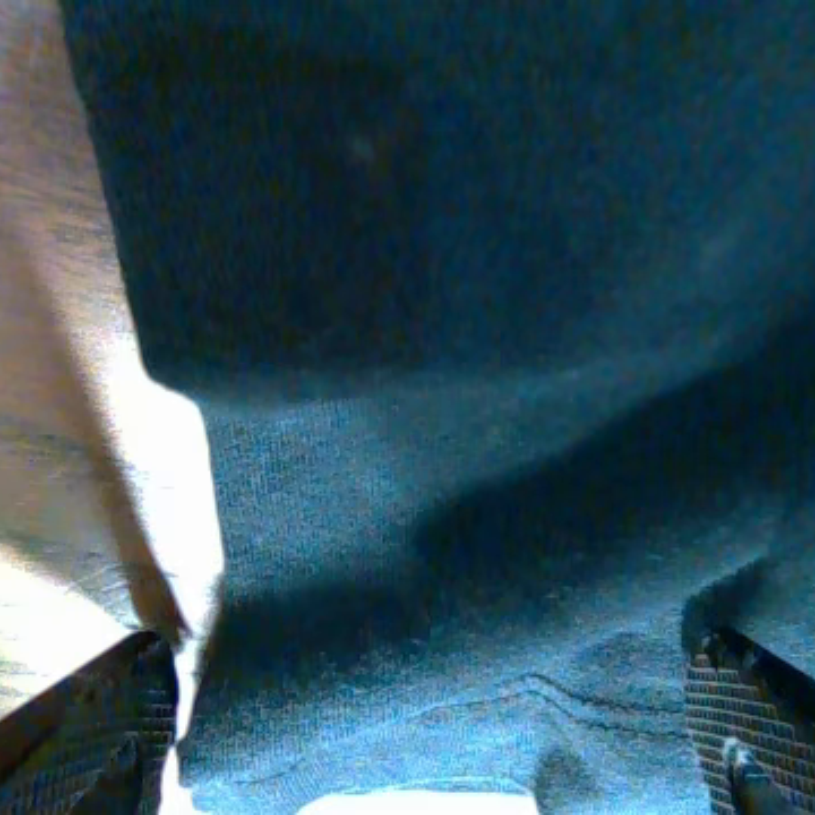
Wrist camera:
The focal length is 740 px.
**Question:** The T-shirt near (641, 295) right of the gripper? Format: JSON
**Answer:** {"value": true}

